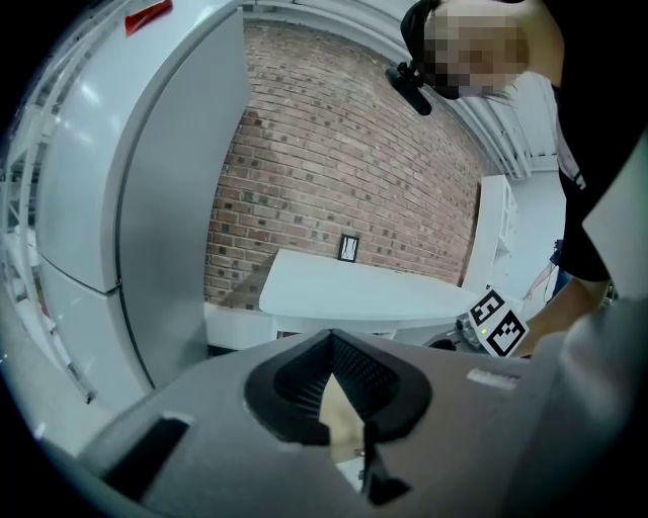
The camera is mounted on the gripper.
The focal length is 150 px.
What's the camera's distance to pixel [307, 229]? 80.7 cm
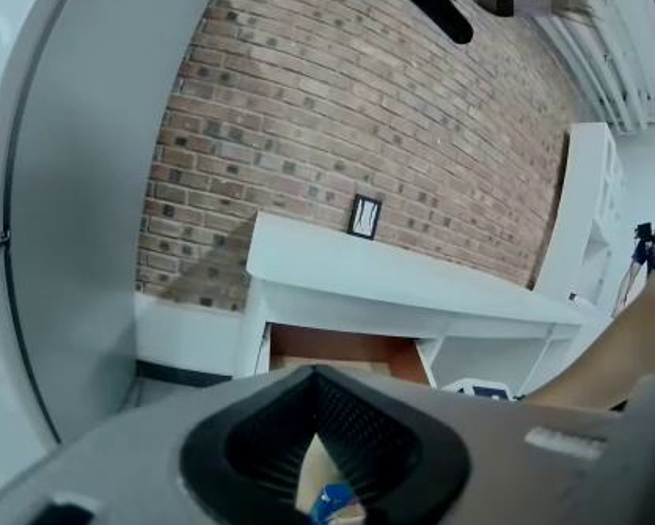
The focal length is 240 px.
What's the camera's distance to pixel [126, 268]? 56.8 cm
